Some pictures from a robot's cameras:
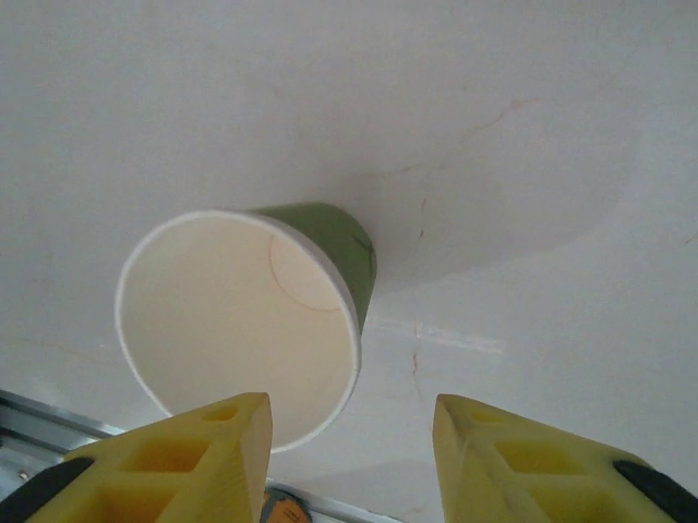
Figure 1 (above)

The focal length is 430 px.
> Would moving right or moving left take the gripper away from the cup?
Right
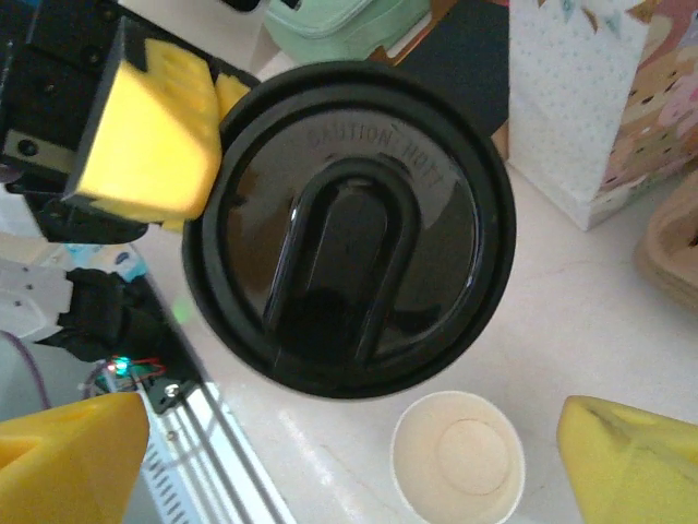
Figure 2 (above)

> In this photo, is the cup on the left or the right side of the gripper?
Right
